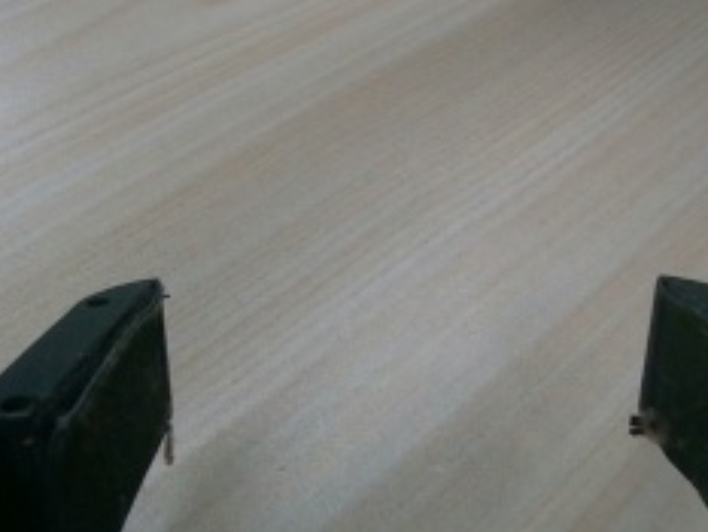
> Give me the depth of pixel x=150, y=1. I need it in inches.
about 7.5 in
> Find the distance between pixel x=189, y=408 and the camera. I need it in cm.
about 12.4 cm
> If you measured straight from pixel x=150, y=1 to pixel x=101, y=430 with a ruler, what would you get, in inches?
about 6.0 in
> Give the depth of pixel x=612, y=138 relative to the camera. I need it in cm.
about 16.9 cm
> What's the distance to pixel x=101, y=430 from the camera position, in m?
about 0.076 m
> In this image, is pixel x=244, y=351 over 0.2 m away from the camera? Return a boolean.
false
